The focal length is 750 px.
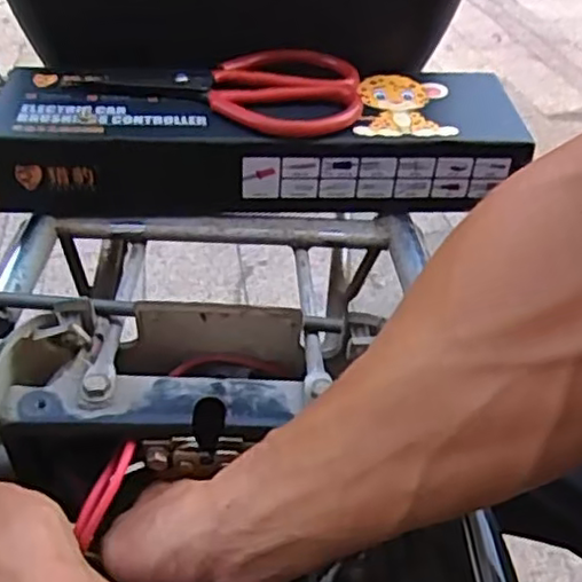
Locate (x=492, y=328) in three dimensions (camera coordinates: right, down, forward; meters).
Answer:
(0.069, 0.013, 0.257)

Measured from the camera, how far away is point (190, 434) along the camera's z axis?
36.7 cm

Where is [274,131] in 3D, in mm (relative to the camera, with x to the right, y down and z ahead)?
(-10, -97, 449)

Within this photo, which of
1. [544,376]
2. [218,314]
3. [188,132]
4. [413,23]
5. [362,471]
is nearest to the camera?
[544,376]

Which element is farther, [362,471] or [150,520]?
[150,520]

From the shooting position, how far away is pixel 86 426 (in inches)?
14.37

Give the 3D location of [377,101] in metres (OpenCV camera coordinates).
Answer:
(0.058, -0.127, 0.492)

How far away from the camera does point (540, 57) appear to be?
2.52 meters

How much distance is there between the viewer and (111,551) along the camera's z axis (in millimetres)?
357

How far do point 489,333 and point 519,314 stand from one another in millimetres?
13

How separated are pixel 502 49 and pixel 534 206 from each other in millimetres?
2525

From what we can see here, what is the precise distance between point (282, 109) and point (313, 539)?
0.892 ft

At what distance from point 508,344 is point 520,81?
2.27m

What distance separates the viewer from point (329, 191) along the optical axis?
1.567 feet

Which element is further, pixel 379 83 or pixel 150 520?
pixel 379 83

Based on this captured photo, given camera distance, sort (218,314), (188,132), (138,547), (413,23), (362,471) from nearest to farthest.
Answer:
1. (362,471)
2. (138,547)
3. (218,314)
4. (188,132)
5. (413,23)

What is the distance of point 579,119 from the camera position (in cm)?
213.2

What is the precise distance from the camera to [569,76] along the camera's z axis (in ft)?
7.74

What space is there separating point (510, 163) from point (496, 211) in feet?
0.74

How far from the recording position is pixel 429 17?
49.6cm

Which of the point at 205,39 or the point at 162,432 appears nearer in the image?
the point at 162,432

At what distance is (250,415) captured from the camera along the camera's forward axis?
36.9cm

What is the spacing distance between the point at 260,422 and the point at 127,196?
0.606 ft
